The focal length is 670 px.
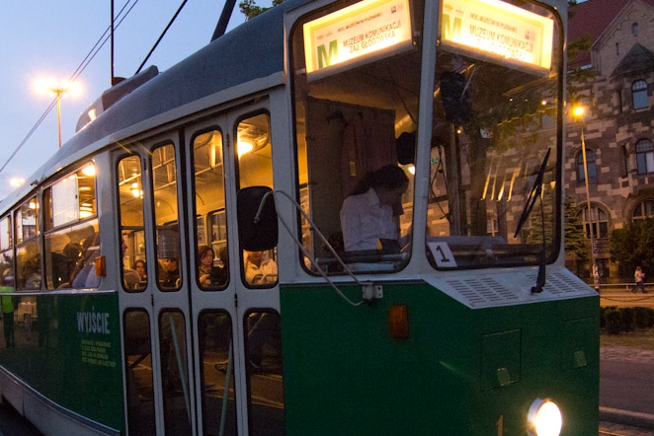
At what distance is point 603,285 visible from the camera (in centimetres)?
4153

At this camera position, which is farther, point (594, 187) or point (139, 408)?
point (594, 187)

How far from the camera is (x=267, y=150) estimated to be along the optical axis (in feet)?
12.3

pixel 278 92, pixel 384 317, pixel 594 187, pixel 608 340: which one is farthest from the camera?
pixel 594 187

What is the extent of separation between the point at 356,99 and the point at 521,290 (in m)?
1.30

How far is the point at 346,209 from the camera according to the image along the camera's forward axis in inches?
139

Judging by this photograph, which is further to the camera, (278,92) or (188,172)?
(188,172)

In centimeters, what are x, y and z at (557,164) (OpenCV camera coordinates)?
(132, -31, 400)

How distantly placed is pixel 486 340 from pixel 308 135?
141cm

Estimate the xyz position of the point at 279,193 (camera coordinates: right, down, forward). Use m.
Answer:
(-0.25, -0.12, 3.51)

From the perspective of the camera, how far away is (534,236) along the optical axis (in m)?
3.75

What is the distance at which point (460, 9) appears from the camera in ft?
10.8

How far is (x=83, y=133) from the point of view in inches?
225

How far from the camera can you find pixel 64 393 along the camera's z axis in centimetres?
567

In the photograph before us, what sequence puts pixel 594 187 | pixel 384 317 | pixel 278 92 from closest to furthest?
pixel 384 317 < pixel 278 92 < pixel 594 187

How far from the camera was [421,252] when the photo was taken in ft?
10.1

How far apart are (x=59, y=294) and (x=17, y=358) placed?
2.42m

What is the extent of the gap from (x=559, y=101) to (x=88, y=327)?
3.74 meters

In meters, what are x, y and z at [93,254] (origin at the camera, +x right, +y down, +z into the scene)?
(-1.83, 0.28, 5.15)

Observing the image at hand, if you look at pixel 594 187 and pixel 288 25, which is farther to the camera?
pixel 594 187

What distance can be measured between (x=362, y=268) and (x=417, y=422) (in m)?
0.76

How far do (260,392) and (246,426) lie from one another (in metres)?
0.22

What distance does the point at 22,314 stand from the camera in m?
7.24
